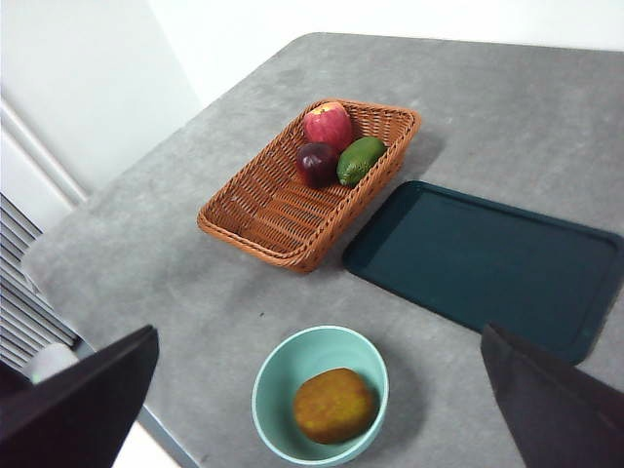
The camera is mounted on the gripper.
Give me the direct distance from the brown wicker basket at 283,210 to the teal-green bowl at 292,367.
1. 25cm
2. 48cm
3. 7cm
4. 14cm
1. 25cm
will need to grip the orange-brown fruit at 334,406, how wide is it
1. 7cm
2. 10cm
1. 7cm
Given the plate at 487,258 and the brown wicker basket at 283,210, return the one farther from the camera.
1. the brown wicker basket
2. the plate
1. the brown wicker basket
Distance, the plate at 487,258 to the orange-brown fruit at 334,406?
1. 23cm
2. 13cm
1. 23cm
